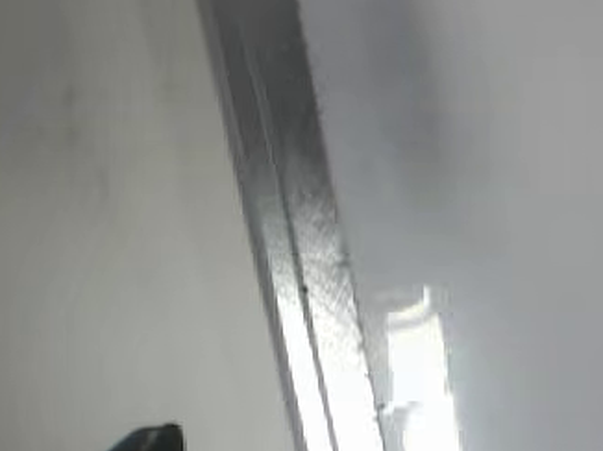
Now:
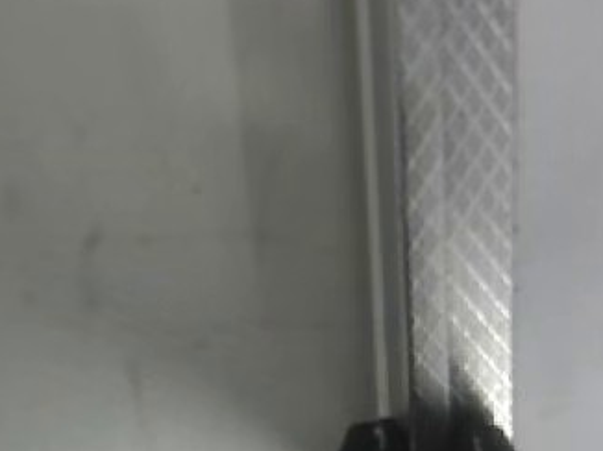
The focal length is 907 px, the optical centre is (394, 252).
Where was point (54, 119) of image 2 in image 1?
[39, 45]
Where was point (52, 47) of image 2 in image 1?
[34, 2]
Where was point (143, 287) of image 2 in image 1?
[102, 149]
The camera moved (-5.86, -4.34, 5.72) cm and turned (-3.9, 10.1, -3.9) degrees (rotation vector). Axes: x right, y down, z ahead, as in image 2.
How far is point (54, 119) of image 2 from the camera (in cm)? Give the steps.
In image 1: (39, 45)
Lens distortion: small
With the camera's turn undone = (39, 45) rotated by (3.9, -10.1, 3.9) degrees = (-151, -76)
Parallax in x = -151 - 54 = -205 px
Pixels from centre = -151 - 394 = -545 px
Depth = (focal length · move right - pixels from centre · move ahead) / parallax = (907 · (-5.86) - (-545) · 5.72) / (-205) = (-5315.02 - (-3117.4)) / (-205) = -2197.62 / (-205) = 10.7 cm
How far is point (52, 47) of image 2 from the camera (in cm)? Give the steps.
In image 1: (34, 2)
Lens distortion: small
With the camera's turn undone = (34, 2) rotated by (3.9, -10.1, 3.9) degrees = (-156, -125)
Parallax in x = -156 - 52 = -208 px
Pixels from centre = -156 - 394 = -550 px
Depth = (focal length · move right - pixels from centre · move ahead) / parallax = (907 · (-5.86) - (-550) · 5.72) / (-208) = (-5315.02 - (-3146)) / (-208) = -2169.02 / (-208) = 10.4 cm
